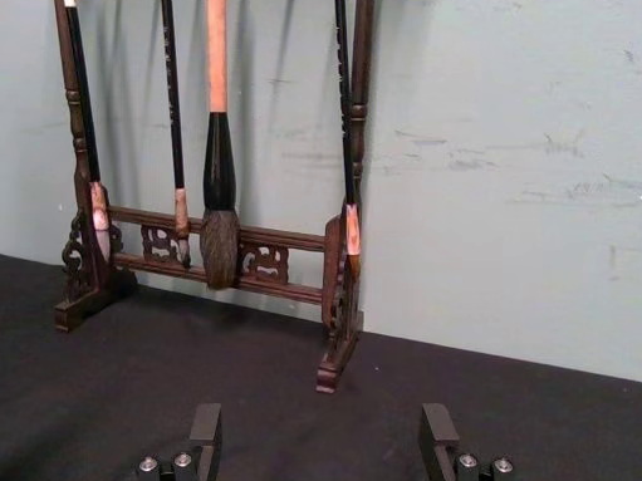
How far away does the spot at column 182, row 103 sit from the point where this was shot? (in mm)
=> 453
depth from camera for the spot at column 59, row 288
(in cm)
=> 51.7
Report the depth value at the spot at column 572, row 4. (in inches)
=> 12.9
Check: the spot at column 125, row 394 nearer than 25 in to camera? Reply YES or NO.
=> YES
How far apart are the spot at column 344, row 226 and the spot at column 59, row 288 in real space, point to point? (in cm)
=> 34.1
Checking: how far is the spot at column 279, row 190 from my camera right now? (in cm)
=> 44.4
